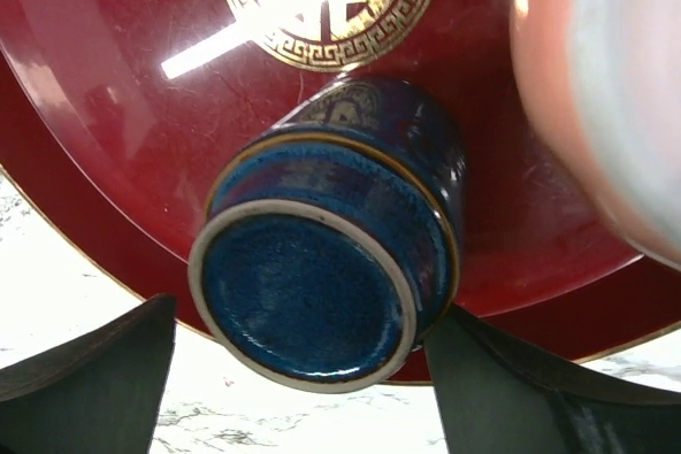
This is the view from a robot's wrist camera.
> Along the direction of approach, how far does the round red lacquered tray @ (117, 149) lie ahead of the tips (cm)? Round it. Format: JSON
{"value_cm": 7}
> Does the end effector need a leftward or rightward shift to align with the round red lacquered tray? Format: JSON
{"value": "left"}
> The pink ceramic mug @ (595, 32) within 20 cm of the fingers' ends? Format: JSON
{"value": true}
> In 3D, how far are the fingertips from the small blue glazed ceramic mug @ (324, 264) (cm)? Round it. Format: JSON
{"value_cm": 5}
